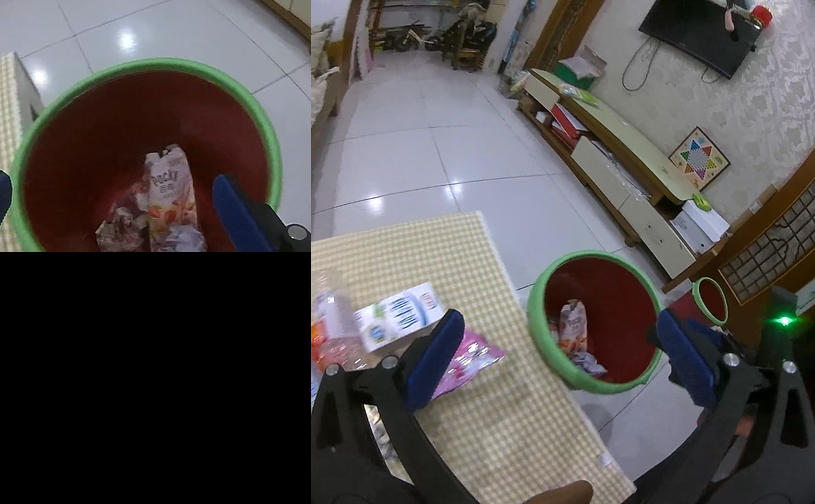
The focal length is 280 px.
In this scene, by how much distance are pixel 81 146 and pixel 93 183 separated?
2.95 inches

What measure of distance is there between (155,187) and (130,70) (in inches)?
6.54

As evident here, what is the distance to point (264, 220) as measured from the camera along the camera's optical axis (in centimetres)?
8.3

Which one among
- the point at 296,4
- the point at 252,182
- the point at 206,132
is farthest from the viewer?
the point at 296,4

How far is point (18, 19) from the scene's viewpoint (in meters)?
1.164

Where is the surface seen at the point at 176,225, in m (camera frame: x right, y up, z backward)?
(0.034, -0.145, -0.384)

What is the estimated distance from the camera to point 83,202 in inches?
14.55

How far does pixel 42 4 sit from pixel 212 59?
89.4 cm

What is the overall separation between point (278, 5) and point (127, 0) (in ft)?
2.166

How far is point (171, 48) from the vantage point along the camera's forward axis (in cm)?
96.5

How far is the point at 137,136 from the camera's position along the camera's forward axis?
0.369 meters

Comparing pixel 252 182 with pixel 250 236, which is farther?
pixel 252 182

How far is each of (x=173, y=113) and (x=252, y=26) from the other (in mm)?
855

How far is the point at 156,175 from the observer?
1.211 ft

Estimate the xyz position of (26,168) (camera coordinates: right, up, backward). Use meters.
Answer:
(-0.118, -0.041, -0.235)

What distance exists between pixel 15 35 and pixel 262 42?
105.2 cm

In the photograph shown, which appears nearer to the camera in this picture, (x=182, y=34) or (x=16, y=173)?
(x=16, y=173)

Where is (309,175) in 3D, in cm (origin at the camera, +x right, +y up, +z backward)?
(43.6, -14.5, -68.4)

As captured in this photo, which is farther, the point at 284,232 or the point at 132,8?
the point at 132,8

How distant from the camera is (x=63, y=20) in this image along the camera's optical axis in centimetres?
111.1

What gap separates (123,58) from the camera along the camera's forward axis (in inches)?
37.56

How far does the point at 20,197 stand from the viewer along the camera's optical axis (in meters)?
0.212

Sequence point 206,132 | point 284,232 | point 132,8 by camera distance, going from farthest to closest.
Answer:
point 132,8, point 206,132, point 284,232
